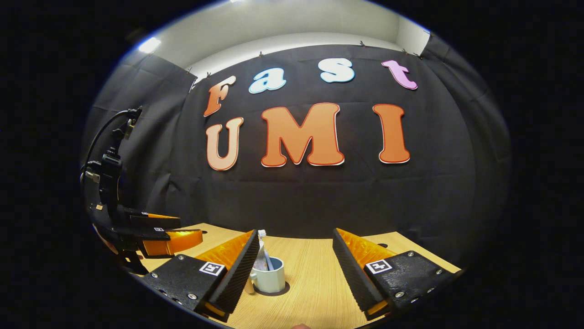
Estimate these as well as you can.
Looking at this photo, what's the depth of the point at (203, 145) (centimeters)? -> 75.8cm
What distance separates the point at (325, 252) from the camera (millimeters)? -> 437mm
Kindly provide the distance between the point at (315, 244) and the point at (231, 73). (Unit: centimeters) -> 125.6cm
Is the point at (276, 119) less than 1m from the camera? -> yes
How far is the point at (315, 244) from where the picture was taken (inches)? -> 20.2in
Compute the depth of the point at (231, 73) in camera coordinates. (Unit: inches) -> 29.9in
